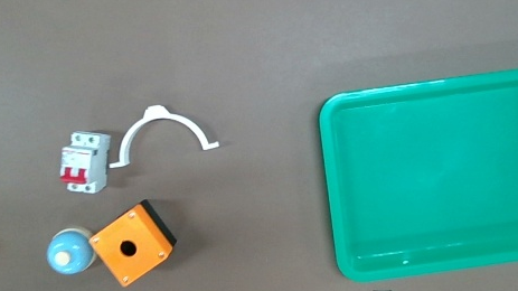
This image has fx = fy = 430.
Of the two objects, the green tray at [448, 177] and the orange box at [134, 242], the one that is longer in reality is the green tray.
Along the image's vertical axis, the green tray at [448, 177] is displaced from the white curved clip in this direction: down.
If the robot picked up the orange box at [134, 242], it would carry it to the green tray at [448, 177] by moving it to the right in the frame.
